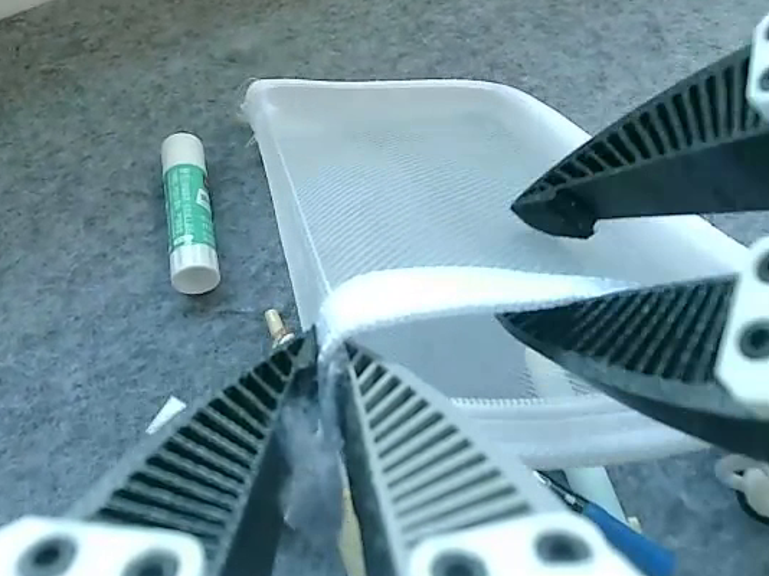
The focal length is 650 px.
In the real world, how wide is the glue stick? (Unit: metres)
0.018 m.
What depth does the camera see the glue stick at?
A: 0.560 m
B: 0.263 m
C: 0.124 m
B
